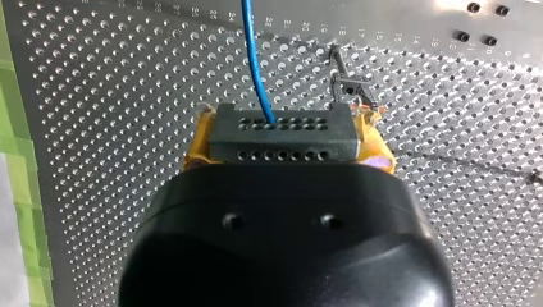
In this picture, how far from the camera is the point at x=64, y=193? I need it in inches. ~21.5in
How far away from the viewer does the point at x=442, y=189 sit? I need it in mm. ~504mm
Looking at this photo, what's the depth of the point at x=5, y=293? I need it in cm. ~66.3cm
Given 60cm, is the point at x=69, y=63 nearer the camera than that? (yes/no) Yes
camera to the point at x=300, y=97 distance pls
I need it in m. ~0.454m
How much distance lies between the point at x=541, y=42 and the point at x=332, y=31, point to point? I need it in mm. ~222mm
